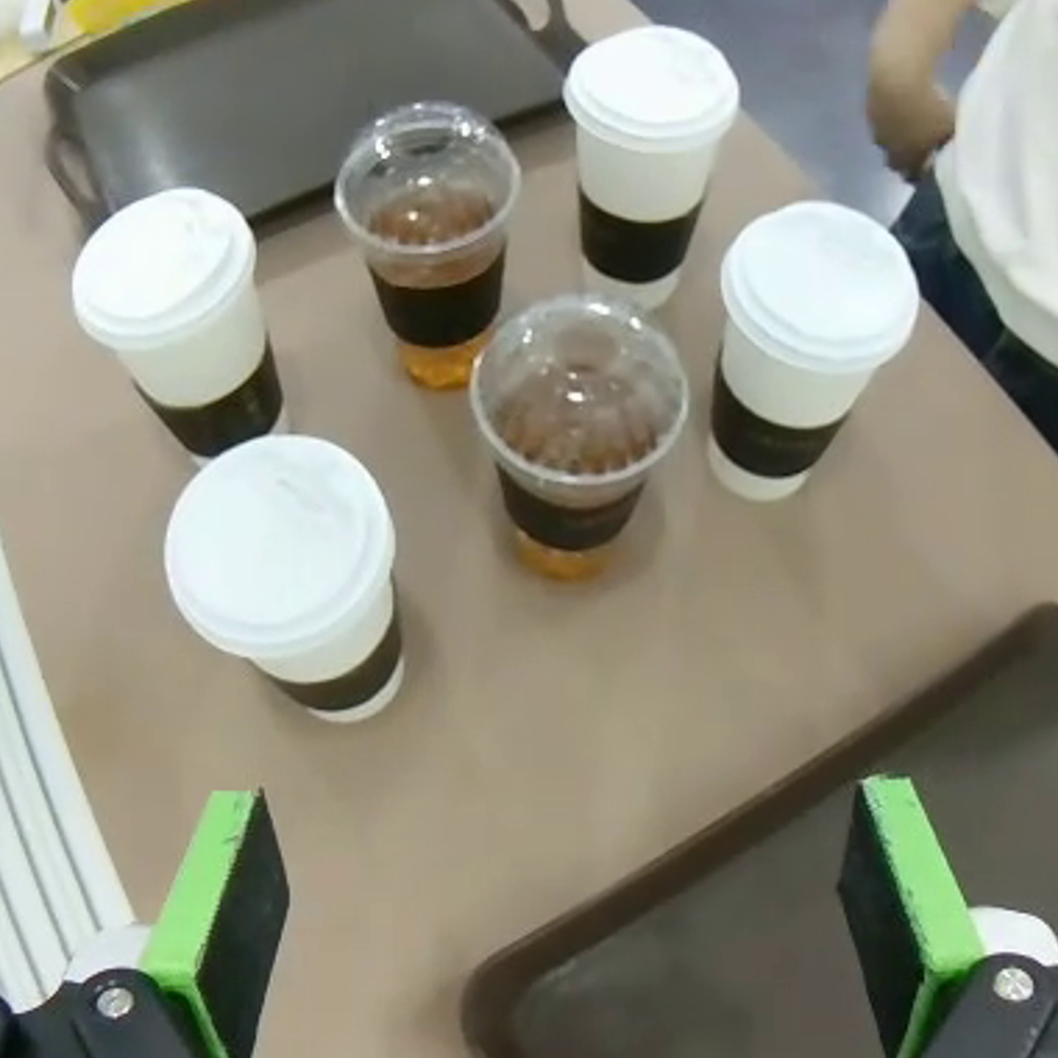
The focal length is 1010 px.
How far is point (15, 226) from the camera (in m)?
0.65
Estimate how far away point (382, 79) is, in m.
0.72
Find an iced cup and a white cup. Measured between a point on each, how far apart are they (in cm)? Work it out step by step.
Iced cup: pixel (580, 388), depth: about 40.4 cm
White cup: pixel (652, 90), depth: about 36.4 cm
Offset across the image: about 11.6 cm
Depth offset = 40.4 - 36.4 = 4.0 cm
Distance = sqrt(offset across the image^2 + depth offset^2) = sqrt(11.6^2 + 4.0^2) = 12.3 cm
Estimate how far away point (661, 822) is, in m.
0.49
